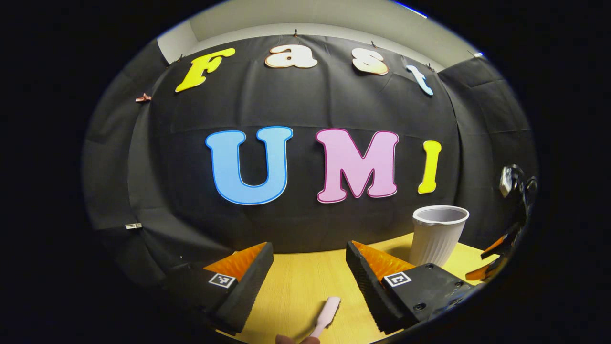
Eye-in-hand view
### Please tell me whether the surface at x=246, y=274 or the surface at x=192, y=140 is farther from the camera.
the surface at x=192, y=140

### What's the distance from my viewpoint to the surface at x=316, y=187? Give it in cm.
51.8 cm

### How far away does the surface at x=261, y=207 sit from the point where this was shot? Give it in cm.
51.3 cm

